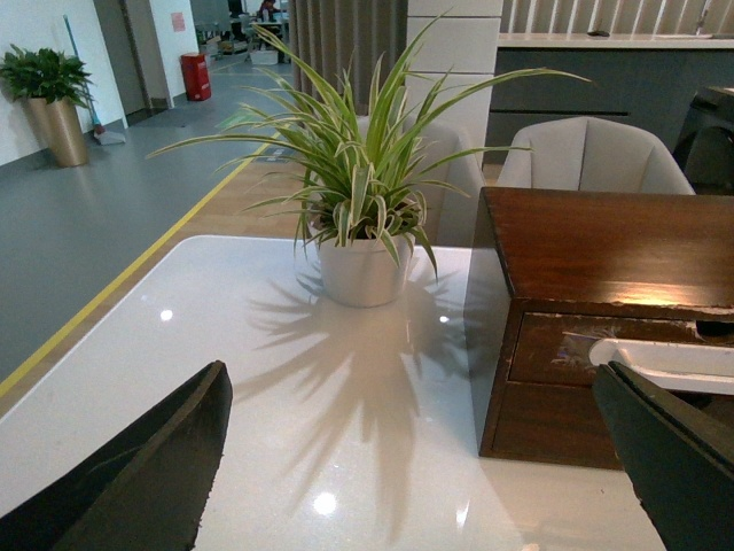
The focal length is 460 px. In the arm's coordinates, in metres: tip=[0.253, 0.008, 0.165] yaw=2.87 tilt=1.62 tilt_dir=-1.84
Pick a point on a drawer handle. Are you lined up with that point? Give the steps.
Drawer handle: pixel (665, 358)
Where the gripper would land if it went straight down: below the image
Gap right in the image ≈ 0.244 m
Gap up in the image ≈ 0.225 m
Image right, in the arm's axes = (cos(yaw), sin(yaw)) = (cos(2.87), sin(2.87)) = (-0.963, 0.268)
Image up, in the arm's axes = (-sin(yaw), cos(yaw)) = (-0.268, -0.963)
Move = gap right × image right + gap up × image up = 0.244 × (-0.963, 0.268) + 0.225 × (-0.268, -0.963) = (-0.295, -0.151) m
Target = tip + move = (0.253, 0.008) + (-0.295, -0.151) = (-0.042, -0.143) m
Distance to move = √((-0.295)² + (-0.151)²) = 0.331 m
Lined up (within 0.02 m)? 0.331 ≥ 0.02, so no
